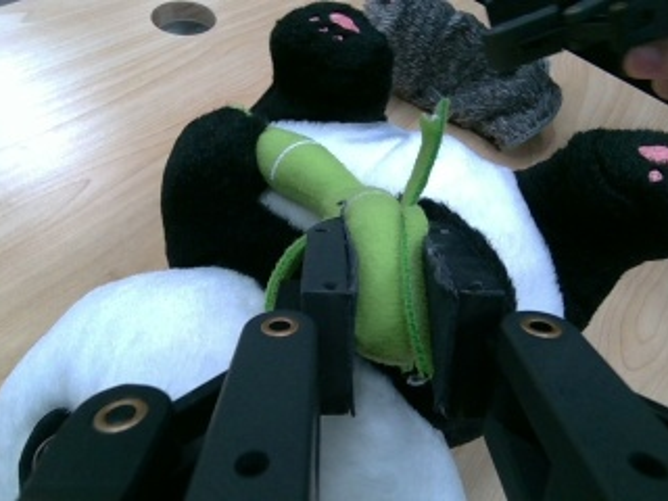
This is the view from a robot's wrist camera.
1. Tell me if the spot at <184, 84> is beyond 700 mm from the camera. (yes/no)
No.
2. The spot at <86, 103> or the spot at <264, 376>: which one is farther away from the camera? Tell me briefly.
That would be the spot at <86, 103>.
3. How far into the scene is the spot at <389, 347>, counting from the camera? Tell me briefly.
Its depth is about 91 mm.
